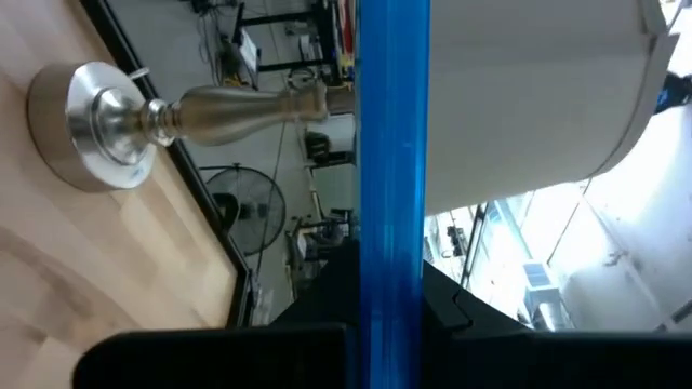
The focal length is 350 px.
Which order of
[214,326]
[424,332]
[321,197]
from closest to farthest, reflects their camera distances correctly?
[424,332]
[214,326]
[321,197]

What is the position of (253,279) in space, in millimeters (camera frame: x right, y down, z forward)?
(-199, 170, 728)

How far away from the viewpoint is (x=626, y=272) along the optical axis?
266.1cm

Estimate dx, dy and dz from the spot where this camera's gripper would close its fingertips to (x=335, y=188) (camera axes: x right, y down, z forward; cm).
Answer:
(-20.7, -15.5, 504.7)

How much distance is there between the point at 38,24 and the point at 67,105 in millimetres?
87

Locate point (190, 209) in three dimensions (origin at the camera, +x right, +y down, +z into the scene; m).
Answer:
(-0.248, 0.018, 0.546)

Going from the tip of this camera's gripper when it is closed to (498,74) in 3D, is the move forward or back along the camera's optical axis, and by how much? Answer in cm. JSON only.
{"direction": "forward", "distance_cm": 12.0}

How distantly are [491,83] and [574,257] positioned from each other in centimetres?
367.5

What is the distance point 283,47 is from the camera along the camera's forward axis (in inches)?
138.15

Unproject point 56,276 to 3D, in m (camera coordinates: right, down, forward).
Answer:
(-0.255, 0.068, 0.302)

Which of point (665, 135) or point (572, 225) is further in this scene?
point (572, 225)

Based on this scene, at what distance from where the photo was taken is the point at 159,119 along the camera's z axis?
0.333 meters

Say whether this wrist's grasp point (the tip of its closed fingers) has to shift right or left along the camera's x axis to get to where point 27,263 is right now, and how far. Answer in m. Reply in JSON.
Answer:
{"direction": "left", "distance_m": 0.268}

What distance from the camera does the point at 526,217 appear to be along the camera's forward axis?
13.002 feet

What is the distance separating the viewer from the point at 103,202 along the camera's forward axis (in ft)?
1.197

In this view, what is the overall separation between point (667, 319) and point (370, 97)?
323.0 cm

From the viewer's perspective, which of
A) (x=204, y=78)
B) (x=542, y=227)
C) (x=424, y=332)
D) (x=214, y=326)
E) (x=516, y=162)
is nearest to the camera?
(x=424, y=332)

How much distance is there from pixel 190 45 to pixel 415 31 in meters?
2.303

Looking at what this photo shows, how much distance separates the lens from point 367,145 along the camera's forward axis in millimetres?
64

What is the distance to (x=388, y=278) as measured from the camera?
6.6 cm

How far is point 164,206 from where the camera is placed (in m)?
0.476

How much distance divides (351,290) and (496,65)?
21.0cm

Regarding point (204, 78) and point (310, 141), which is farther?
point (310, 141)

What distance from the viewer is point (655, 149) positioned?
2396mm

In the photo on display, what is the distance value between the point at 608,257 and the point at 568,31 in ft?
10.945

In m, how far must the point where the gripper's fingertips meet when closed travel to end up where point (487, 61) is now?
0.177
